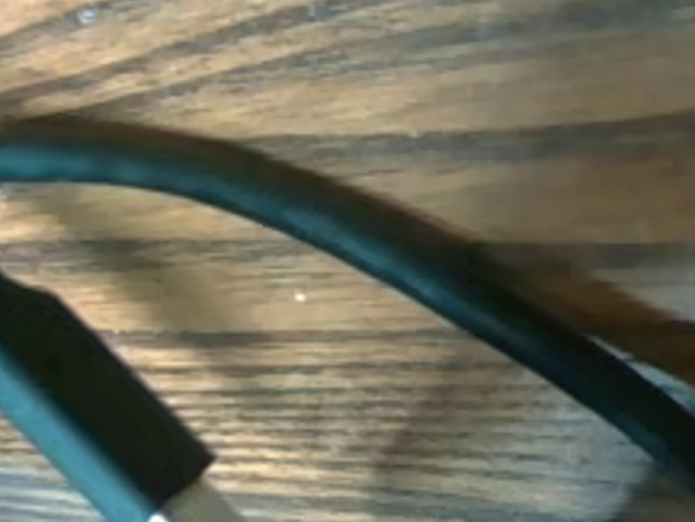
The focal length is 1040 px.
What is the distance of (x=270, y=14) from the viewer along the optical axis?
0.261ft

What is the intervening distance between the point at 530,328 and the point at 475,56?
0.86 inches

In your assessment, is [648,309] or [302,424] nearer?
[648,309]

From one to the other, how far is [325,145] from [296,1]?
1.2cm

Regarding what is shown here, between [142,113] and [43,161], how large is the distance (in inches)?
0.56

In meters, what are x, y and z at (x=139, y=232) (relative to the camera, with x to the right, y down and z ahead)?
(-0.020, -0.003, 0.102)

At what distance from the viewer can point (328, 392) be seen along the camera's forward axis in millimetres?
101

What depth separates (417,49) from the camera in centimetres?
7.4

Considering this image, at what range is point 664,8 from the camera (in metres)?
0.063

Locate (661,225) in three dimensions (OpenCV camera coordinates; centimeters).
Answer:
(2.2, -0.2, 7.1)

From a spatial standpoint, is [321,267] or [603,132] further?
[321,267]

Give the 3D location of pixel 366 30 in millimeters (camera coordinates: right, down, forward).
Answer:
(2, -17, 76)

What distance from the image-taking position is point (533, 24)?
69 millimetres

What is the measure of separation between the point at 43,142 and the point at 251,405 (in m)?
0.033

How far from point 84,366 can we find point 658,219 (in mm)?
51

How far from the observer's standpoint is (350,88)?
79 mm

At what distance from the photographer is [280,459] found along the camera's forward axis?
111 mm

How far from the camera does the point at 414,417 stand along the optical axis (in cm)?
9.7

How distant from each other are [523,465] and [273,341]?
0.027m

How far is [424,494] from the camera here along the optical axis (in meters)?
0.102
